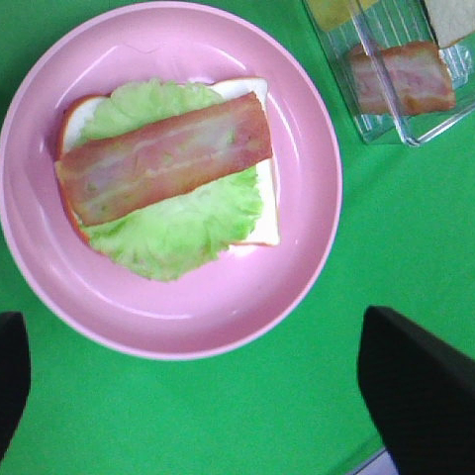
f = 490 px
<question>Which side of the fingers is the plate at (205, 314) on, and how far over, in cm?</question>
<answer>1.0 to the right</answer>
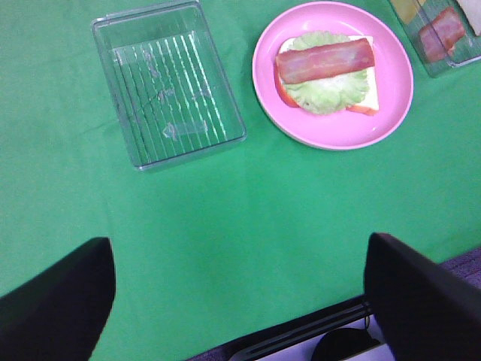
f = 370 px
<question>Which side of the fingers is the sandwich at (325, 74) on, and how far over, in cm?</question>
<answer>11.5 to the right</answer>
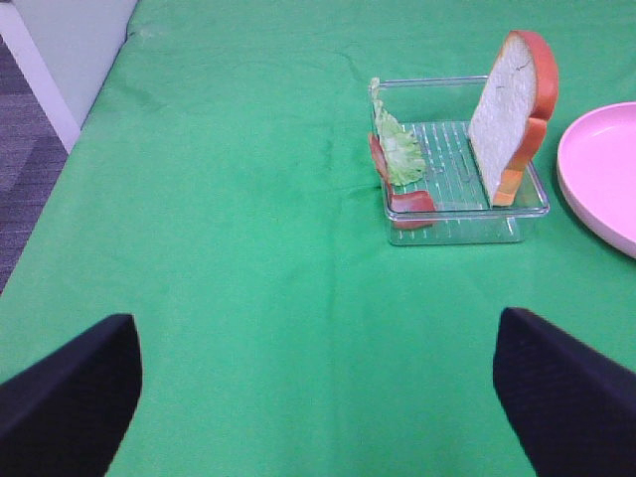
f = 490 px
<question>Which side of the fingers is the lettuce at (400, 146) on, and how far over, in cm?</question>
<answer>9.5 to the right</answer>
